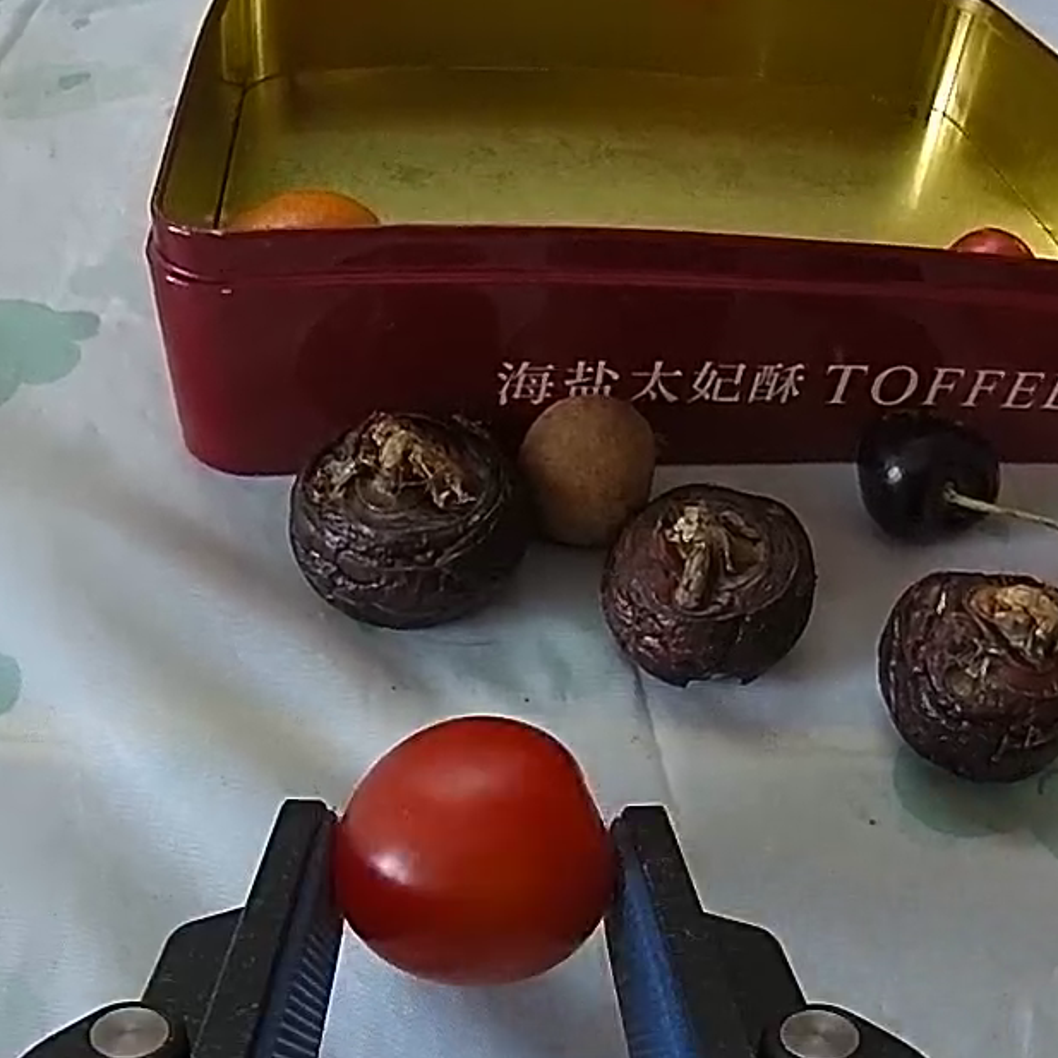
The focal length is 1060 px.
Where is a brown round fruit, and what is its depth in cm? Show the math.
Position in the image: (592, 446)
Opposite edges: (573, 544), (597, 395)
Size in pixels = √((597 − 573)² + (544 − 395)²) = 151 px
Physical size ≈ 2.5 cm
Depth = focal length × physical size / size in pixels = 1060 × 2.5 / 151 = 17.5 cm
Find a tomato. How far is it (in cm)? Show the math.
Position in the image: (467, 856)
Opposite edges: (333, 850), (611, 850)
Size in pixels = 611 − 333 = 278 px
Physical size ≈ 3.0 cm
Depth = focal length × physical size / size in pixels = 1060 × 3.0 / 278 = 11.4 cm
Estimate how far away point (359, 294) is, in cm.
16.6
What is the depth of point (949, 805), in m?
0.154
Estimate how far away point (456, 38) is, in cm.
30.0
